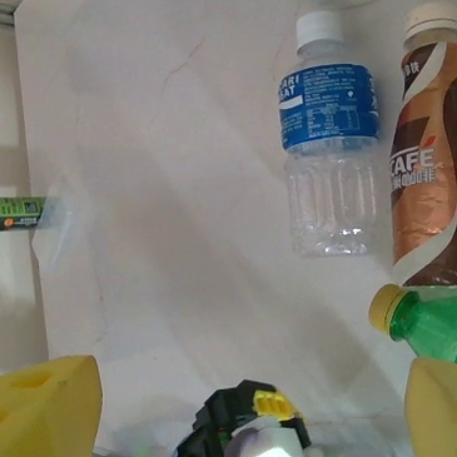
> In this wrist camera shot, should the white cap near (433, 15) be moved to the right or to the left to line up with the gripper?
Left
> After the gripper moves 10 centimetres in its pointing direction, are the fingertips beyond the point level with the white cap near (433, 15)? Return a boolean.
False
